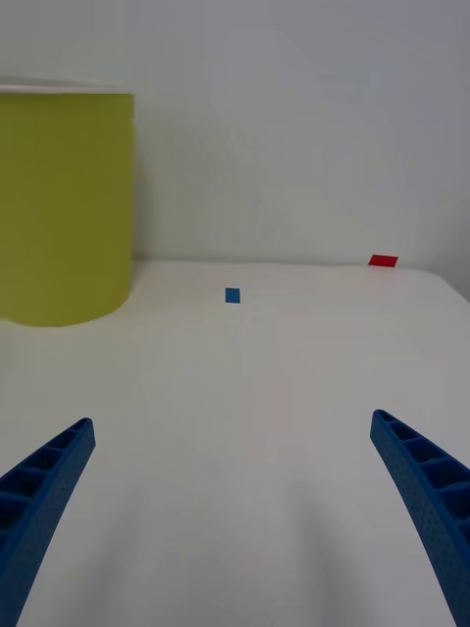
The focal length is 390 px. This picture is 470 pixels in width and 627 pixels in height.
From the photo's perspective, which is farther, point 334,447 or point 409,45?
point 409,45

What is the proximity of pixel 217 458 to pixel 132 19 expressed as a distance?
1.511 ft

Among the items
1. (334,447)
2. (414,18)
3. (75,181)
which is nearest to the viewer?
(334,447)

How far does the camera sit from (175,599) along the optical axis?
21.0cm

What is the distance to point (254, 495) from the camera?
0.266 m

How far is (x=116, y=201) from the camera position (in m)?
0.391

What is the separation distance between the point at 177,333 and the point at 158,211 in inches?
8.15

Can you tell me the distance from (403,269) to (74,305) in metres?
0.490

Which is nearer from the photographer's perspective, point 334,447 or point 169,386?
point 334,447

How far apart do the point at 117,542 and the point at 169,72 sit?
473mm

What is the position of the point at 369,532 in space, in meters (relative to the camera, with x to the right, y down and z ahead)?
(0.090, 0.141, 0.248)

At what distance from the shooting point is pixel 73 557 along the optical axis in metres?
0.223

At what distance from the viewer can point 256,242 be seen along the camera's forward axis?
0.574 m

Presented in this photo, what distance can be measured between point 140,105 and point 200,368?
32.9 centimetres

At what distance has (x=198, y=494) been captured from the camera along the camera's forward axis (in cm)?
26.4

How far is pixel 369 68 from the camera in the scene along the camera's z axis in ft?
1.498

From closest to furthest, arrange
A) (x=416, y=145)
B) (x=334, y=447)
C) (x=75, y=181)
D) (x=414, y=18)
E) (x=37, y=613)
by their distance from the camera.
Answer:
(x=37, y=613), (x=334, y=447), (x=75, y=181), (x=414, y=18), (x=416, y=145)

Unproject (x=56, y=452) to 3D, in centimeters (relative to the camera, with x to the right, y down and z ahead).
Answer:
(-5.5, 4.3, 12.0)

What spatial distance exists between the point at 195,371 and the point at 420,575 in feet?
0.755

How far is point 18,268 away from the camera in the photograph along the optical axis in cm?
36.7

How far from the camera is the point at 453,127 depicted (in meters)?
0.501

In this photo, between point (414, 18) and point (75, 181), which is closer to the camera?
point (75, 181)

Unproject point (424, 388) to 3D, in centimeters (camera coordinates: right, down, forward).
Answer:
(18.9, 7.0, 37.3)
